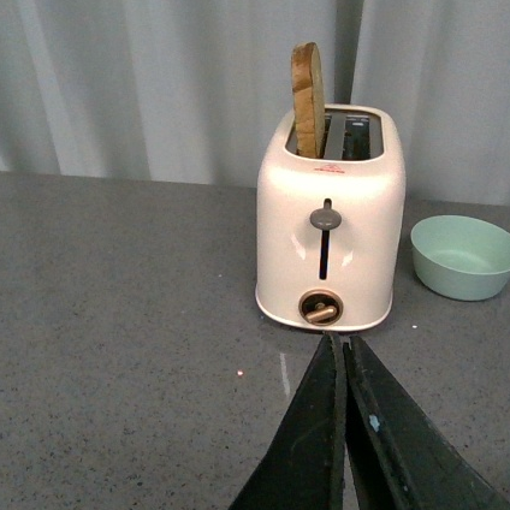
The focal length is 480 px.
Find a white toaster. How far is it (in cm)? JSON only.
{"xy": [328, 209], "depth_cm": 36.5}
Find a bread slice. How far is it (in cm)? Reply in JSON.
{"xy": [304, 59], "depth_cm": 40.7}
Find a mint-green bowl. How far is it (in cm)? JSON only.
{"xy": [468, 258], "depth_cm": 57.3}
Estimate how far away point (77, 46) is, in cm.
65.0
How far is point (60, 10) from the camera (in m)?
0.618
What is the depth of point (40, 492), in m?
0.318
